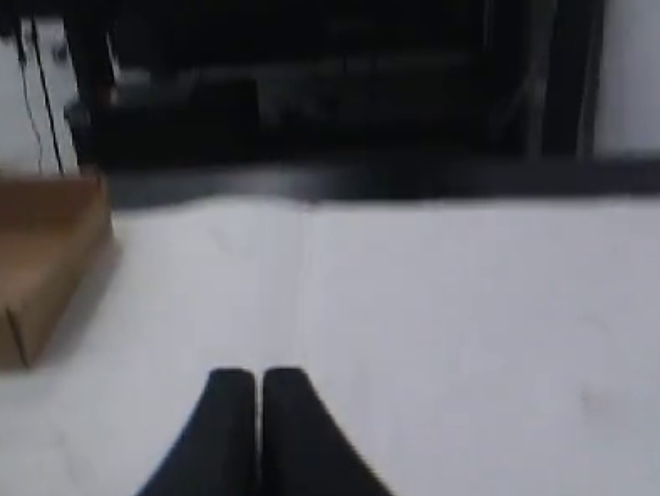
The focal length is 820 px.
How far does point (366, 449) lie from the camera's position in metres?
0.381

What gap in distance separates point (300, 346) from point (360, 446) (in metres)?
0.078

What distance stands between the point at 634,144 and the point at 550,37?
0.253 meters

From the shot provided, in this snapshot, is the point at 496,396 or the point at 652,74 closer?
the point at 496,396

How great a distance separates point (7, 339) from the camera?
428 mm

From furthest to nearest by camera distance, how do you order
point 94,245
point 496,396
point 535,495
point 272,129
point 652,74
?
point 272,129 → point 652,74 → point 94,245 → point 496,396 → point 535,495

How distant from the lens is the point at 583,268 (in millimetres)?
492

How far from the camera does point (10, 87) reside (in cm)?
261.8

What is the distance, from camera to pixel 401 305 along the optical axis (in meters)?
0.471

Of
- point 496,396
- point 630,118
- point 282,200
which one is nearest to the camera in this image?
point 496,396

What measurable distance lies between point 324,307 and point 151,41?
1.712 metres

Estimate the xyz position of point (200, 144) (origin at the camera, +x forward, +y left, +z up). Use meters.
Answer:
(1.794, 0.287, 0.228)

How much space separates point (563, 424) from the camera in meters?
0.389

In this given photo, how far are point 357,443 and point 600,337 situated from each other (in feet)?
0.468

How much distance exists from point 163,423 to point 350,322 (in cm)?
11.8

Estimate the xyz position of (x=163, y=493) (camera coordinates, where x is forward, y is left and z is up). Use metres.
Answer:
(0.084, 0.017, -0.025)

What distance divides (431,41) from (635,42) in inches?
39.49

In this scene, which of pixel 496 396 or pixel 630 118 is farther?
pixel 630 118

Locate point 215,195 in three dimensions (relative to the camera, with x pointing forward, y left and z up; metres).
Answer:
(0.596, 0.084, 0.038)

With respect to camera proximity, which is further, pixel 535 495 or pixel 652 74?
pixel 652 74

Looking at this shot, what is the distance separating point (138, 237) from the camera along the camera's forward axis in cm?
55.2

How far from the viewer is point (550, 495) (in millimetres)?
356

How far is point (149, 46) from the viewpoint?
2.034 meters
